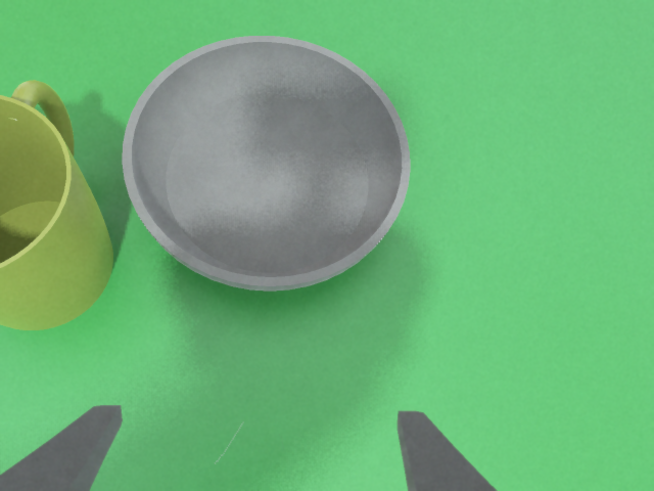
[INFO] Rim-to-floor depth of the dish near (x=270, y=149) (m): 0.030 m
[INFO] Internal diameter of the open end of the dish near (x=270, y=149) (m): 0.140 m
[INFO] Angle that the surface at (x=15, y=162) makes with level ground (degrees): 87°
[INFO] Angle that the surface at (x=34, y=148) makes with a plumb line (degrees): 2°
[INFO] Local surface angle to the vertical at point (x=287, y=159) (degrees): 90°
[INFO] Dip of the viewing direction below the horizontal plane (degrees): 67°
